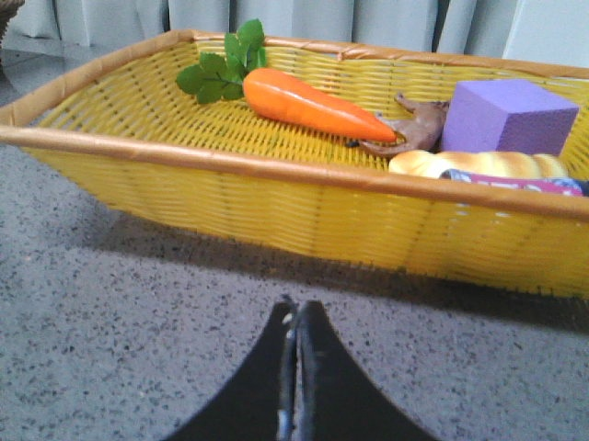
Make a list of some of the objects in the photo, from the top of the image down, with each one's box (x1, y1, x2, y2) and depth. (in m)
1. yellow basket: [0, 30, 589, 299]; 0.299 m
2. orange toy carrot: [243, 68, 397, 142]; 0.381 m
3. purple box: [441, 79, 579, 155]; 0.299 m
4. toy bread loaf: [389, 150, 568, 178]; 0.263 m
5. purple wrapped candy bar: [440, 169, 589, 196]; 0.221 m

